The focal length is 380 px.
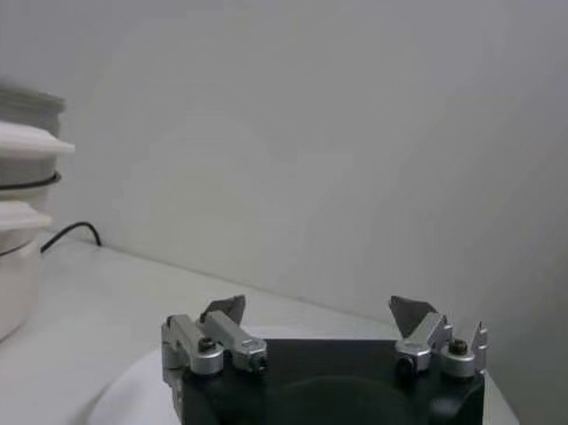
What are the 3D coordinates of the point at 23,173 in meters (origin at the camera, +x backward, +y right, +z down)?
(-0.311, -0.208, -0.031)

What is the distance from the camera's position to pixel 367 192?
21.87 inches

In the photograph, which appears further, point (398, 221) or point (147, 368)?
point (398, 221)

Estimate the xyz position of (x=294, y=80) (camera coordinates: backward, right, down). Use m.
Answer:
(-0.564, 0.016, -0.197)

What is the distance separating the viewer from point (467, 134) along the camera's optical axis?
513 mm

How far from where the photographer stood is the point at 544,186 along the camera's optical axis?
497 mm

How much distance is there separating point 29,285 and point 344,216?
392 mm

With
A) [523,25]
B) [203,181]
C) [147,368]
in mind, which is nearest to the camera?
[147,368]

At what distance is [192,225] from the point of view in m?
0.626

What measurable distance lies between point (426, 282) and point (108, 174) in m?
0.543

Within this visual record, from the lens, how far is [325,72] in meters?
0.551

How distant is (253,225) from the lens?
602 mm

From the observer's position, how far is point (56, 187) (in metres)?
0.677

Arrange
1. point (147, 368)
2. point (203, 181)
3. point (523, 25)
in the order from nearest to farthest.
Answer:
1. point (147, 368)
2. point (523, 25)
3. point (203, 181)

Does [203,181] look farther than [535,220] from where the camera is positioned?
Yes

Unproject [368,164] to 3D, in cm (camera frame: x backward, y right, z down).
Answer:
(-55.1, 12.4, -7.0)

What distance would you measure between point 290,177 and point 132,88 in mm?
300

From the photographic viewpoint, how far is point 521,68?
487 mm

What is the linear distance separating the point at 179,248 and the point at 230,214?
0.108 m

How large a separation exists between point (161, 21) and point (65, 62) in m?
0.185

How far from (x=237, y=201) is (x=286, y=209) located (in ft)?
0.261

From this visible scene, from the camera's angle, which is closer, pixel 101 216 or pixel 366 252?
pixel 366 252

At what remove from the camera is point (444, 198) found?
53.0cm
